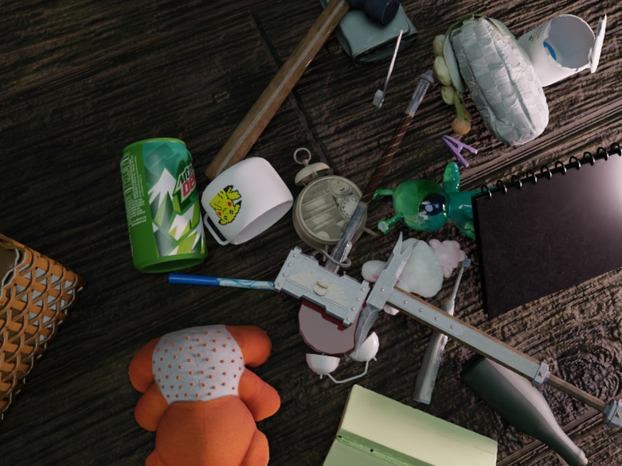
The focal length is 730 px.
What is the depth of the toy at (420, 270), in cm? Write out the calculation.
Edge pixels: (364, 263), (453, 271)
Physical size ≈ 11.0 cm
Size in the image = √((453 − 364)² + (271 − 263)²) = 89 px
Depth = focal length × physical size ÷ size in the image = 730 × 11.0 ÷ 89 = 90.2 cm
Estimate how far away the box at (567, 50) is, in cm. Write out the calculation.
Edge pixels: (517, 40), (603, 40)
Physical size ≈ 10.9 cm
Size in the image = 603 − 517 = 86 px
Depth = focal length × physical size ÷ size in the image = 730 × 10.9 ÷ 86 = 92.5 cm
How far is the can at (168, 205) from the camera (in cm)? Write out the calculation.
Edge pixels: (152, 138), (172, 271)
Physical size ≈ 15.8 cm
Size in the image = √((172 − 152)² + (271 − 138)²) = 134 px
Depth = focal length × physical size ÷ size in the image = 730 × 15.8 ÷ 134 = 86.1 cm
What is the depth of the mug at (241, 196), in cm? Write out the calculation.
Edge pixels: (206, 227), (279, 175)
Physical size ≈ 10.7 cm
Size in the image = √((279 − 206)² + (227 − 175)²) = 90 px
Depth = focal length × physical size ÷ size in the image = 730 × 10.7 ÷ 90 = 86.8 cm
